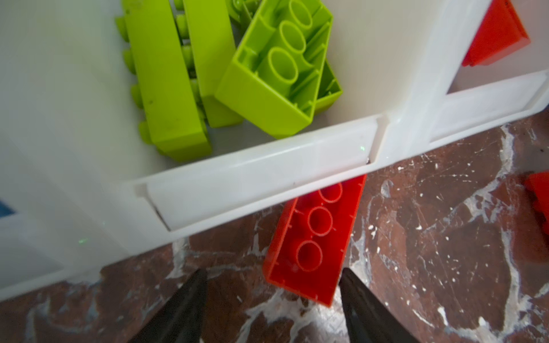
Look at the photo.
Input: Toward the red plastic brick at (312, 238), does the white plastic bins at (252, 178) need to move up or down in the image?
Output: down
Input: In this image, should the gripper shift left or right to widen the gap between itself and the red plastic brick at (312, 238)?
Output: left
